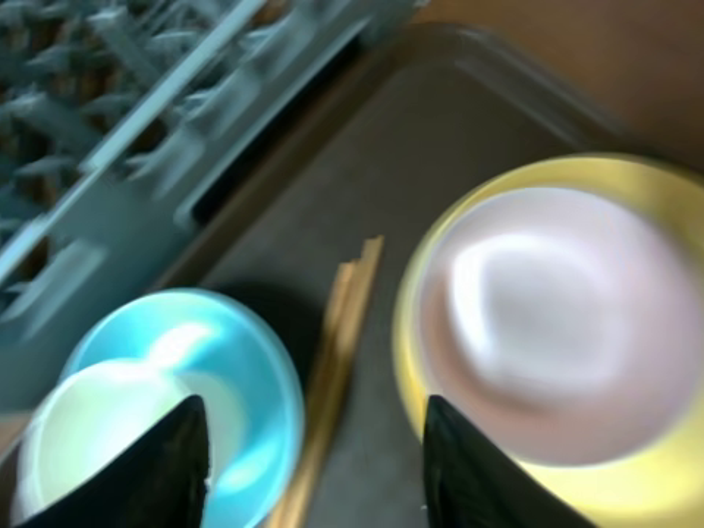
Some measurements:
- How much distance lies between the spot at column 291, row 74 and the spot at column 264, row 66, point to point, in cm? Roughly is fine. Leave out the unit.
= 2
- Say which is more distant from the camera: the spot at column 291, row 74 or the spot at column 179, row 52.
= spot at column 179, row 52
- As seen in the photo, which lies farther from the camera: the spot at column 264, row 66 or the spot at column 151, row 361?
= spot at column 151, row 361
- More than 54 centimeters between the camera and the spot at column 415, row 506? Write 1 for yes and 0 for no.
= 0
- From the camera, how far is the spot at column 546, row 483, in cm? Roughly is fine. Leave out the unit.
= 24
- Estimate the distance from the camera to the spot at column 703, row 302. I need it in cm. Roughly is fine. Leave out the unit.
= 24
- What distance is there between the spot at column 151, row 361 and the spot at column 179, row 52, in cm? Roughly is fine. Leave out the unit.
= 19
